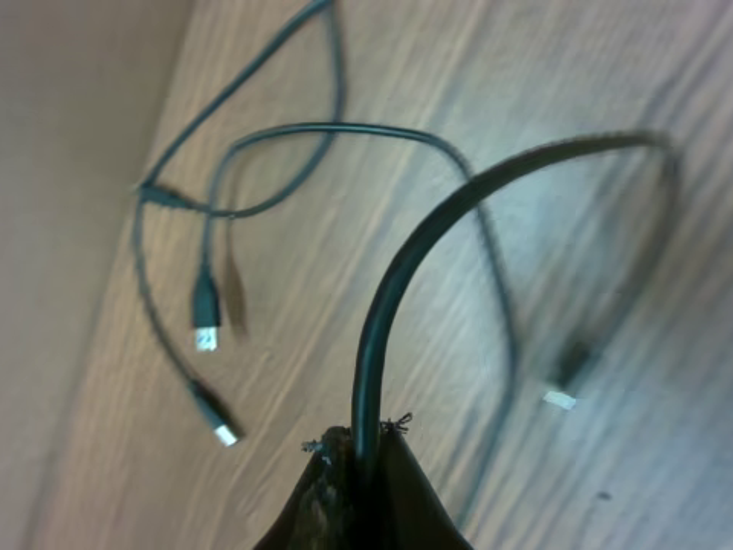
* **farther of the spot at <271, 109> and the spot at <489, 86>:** the spot at <271, 109>
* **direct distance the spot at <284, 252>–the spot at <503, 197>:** 126 mm
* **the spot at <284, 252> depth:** 286 mm
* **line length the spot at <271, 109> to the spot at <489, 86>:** 123 mm
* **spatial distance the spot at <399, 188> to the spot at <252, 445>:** 182 mm
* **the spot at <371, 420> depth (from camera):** 87 mm
